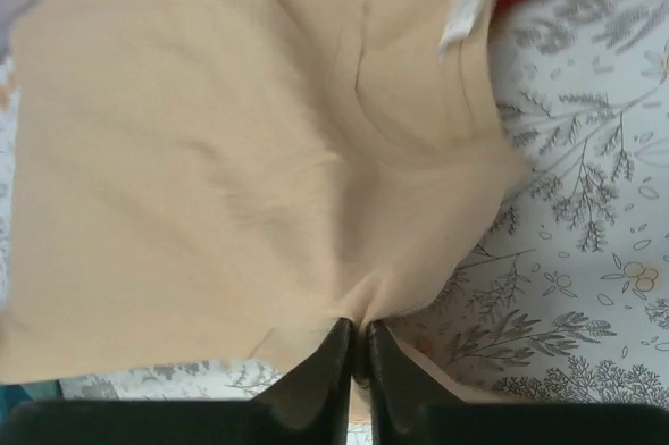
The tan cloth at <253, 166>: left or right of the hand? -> It's left for the tan cloth at <253, 166>.
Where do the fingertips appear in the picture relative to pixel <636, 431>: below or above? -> The fingertips appear above pixel <636, 431> in the picture.
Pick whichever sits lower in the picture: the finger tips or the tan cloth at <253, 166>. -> The finger tips are lower in the picture.
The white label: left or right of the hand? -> It's right for the white label.
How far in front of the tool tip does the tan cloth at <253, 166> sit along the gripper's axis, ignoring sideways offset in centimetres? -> Approx. 15.0 cm.
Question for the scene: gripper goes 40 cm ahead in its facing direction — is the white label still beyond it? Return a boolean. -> False
